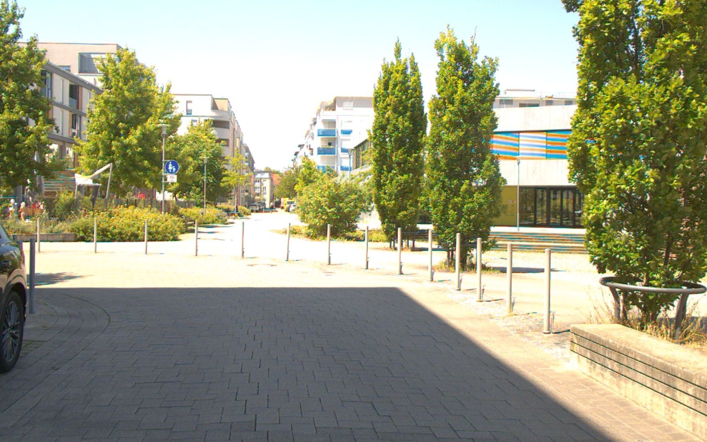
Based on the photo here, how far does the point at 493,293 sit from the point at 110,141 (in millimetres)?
29531

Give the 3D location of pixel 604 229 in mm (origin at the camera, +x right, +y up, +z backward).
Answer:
(2935, -97, -8987)

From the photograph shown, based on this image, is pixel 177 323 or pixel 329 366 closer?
pixel 329 366

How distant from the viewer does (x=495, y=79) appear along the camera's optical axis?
17.6 metres

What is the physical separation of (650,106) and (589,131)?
43.4 inches

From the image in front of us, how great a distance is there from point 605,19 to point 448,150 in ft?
30.6

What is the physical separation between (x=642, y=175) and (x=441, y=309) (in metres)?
3.81

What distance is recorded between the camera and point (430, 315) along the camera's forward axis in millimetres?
10641

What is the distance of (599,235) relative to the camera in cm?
916

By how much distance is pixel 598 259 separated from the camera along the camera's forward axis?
30.3ft

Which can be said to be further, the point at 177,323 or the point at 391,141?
the point at 391,141

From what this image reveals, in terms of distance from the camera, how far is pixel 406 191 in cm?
2741

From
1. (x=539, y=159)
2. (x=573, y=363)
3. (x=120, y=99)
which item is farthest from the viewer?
(x=539, y=159)

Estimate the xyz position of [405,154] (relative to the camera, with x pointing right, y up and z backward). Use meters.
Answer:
(1.78, 2.17, -26.15)

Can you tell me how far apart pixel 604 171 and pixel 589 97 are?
0.88 m

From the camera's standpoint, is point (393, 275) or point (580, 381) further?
point (393, 275)

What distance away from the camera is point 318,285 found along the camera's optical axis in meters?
14.3

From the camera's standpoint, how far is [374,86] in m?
26.5

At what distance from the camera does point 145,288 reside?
13853 mm

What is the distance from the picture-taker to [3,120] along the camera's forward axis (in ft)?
91.7

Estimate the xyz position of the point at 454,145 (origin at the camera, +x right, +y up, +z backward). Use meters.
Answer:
(2.32, 1.66, -17.57)

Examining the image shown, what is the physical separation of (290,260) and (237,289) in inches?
256

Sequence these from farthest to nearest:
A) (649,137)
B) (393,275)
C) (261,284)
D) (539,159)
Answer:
(539,159)
(393,275)
(261,284)
(649,137)
